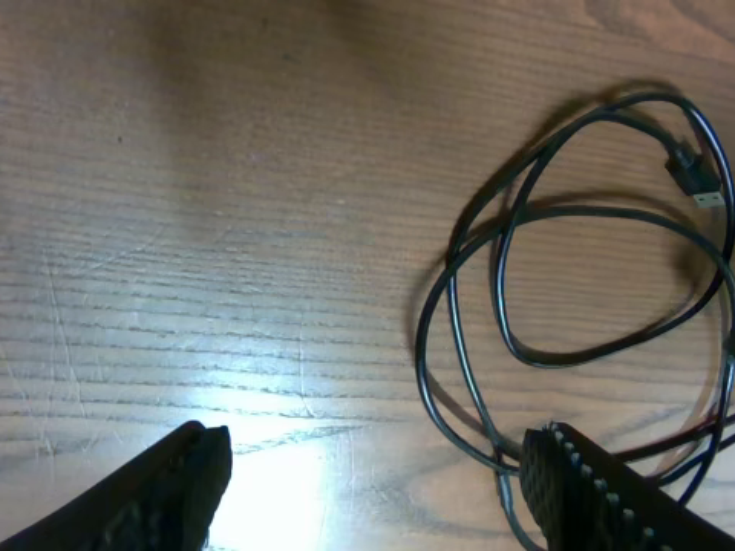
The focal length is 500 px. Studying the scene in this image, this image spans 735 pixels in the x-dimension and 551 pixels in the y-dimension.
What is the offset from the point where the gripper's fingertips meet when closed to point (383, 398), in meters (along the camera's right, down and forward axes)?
(0.006, 0.021, 0.126)

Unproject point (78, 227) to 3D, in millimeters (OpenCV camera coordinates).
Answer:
(-98, -16, 171)

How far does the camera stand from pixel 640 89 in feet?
0.716

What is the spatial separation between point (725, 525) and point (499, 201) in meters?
0.288

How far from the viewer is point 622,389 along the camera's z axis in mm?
262

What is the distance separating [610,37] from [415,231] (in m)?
0.118

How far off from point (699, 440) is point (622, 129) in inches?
7.76

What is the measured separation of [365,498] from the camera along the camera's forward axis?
0.233 metres

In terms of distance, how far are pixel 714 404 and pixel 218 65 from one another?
318 millimetres

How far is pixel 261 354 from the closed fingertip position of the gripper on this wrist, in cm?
11.4

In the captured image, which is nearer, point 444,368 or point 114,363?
point 114,363

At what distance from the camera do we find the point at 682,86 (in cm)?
22.4

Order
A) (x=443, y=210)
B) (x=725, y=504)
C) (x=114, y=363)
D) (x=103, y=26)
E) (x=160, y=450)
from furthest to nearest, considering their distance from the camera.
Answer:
(x=725, y=504)
(x=443, y=210)
(x=114, y=363)
(x=103, y=26)
(x=160, y=450)

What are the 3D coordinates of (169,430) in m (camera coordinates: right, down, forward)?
(-0.078, 0.062, 0.198)

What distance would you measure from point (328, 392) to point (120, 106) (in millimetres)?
133

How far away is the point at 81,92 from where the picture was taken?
0.161 meters

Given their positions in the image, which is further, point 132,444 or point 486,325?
point 486,325

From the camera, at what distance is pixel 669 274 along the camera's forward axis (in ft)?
0.822

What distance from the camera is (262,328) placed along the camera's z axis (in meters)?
0.198

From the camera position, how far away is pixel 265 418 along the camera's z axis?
0.208 m

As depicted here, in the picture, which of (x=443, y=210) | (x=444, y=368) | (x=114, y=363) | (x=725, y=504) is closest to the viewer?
(x=114, y=363)

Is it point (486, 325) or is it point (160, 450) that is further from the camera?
point (486, 325)

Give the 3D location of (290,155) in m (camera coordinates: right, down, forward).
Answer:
(-0.028, -0.044, 0.184)

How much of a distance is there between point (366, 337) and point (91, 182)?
0.384 feet

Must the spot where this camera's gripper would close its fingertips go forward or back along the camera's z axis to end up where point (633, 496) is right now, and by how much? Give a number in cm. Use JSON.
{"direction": "back", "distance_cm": 3.0}

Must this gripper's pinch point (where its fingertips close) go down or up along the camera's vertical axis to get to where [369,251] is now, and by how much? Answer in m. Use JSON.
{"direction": "up", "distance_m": 0.043}

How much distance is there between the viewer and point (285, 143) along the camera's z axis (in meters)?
0.182
